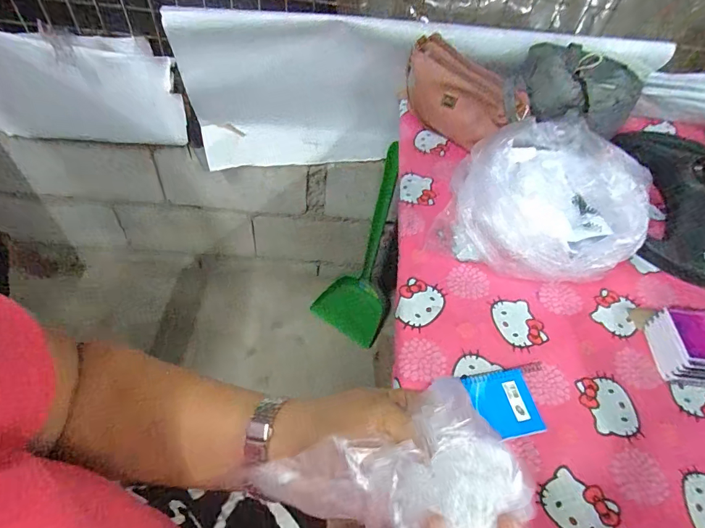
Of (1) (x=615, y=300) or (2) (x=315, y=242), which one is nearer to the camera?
(1) (x=615, y=300)

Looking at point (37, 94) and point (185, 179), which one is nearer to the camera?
point (37, 94)

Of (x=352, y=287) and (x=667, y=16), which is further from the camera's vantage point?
(x=352, y=287)

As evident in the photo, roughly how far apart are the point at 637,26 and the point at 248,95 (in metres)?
0.87

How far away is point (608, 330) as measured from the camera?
630 mm

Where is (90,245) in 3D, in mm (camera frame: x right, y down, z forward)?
(-821, -59, 1305)

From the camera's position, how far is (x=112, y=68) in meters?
0.89

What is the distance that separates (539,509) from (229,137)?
95.5cm

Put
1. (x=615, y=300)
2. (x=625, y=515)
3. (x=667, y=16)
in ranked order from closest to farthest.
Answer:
(x=625, y=515), (x=615, y=300), (x=667, y=16)

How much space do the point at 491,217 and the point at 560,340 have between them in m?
0.21

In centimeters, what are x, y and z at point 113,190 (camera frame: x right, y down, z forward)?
(-66.4, -20.5, 115.6)

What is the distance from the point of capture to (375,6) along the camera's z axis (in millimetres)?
1050

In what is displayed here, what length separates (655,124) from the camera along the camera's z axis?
96.6 centimetres

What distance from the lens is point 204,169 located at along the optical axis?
108.6 centimetres

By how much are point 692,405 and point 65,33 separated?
4.159ft

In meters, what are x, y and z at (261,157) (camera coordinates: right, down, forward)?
(-0.232, -0.271, 1.060)

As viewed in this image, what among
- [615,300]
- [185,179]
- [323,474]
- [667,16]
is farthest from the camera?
[185,179]

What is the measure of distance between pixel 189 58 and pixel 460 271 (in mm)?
703

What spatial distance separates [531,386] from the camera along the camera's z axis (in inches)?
22.23

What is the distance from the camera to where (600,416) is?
0.55 metres

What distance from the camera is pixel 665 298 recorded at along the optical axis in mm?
673

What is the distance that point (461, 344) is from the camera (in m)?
0.59

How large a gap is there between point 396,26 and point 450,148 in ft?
0.88
